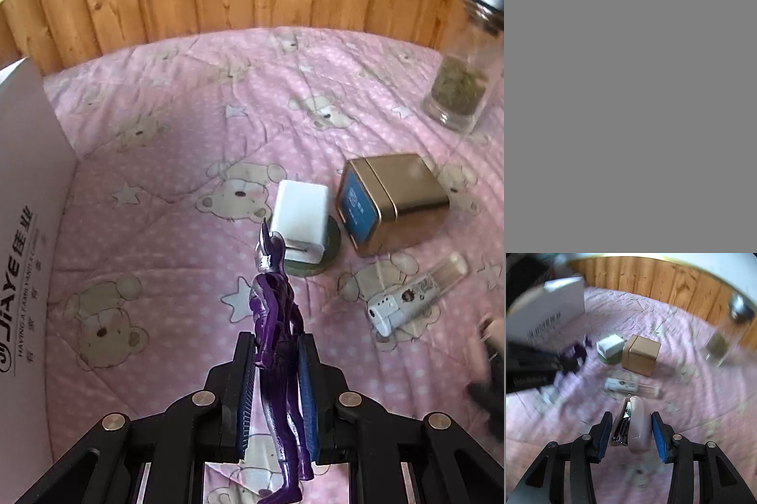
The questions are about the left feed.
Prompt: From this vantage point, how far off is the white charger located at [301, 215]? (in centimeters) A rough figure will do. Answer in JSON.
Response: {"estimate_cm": 16}

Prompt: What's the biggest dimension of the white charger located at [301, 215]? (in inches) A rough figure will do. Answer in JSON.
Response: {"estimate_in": 2}

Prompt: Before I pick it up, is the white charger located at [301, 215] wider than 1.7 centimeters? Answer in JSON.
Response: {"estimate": true}

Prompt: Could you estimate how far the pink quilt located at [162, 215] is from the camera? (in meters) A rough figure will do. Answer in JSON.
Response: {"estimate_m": 0.19}

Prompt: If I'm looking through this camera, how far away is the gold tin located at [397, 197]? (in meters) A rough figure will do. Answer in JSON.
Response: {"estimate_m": 0.15}

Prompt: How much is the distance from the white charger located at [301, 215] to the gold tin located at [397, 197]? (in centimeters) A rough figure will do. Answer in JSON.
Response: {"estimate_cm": 5}

